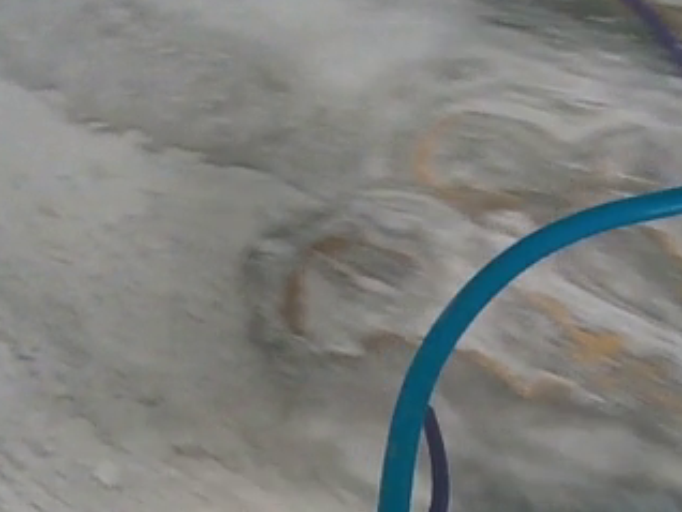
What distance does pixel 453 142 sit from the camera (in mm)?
119

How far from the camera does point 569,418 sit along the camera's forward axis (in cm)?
12.3

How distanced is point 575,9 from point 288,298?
0.186 feet

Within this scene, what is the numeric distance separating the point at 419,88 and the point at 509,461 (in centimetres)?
5.5

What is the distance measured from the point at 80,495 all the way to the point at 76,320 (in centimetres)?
2.5

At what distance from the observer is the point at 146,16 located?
11.4 cm

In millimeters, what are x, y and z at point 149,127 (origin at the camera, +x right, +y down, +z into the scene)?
(-25, -17, 115)

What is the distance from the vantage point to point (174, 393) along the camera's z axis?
0.117m

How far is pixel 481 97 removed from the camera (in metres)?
0.119

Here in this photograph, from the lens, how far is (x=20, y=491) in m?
0.116

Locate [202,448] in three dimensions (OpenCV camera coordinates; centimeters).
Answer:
(-2.0, 2.7, 11.8)

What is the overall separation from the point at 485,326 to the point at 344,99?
3.8 cm

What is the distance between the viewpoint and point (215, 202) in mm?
116

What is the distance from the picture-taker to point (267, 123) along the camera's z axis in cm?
11.6

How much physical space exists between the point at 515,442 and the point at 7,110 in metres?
0.084

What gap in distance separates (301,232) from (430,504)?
0.145ft

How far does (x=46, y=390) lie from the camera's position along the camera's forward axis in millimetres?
115

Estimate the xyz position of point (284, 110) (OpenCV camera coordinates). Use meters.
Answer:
(-0.008, -0.020, 0.116)
